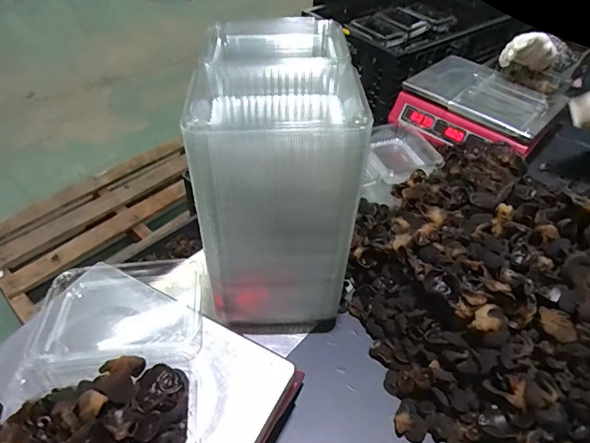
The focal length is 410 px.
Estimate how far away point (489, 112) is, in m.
0.876
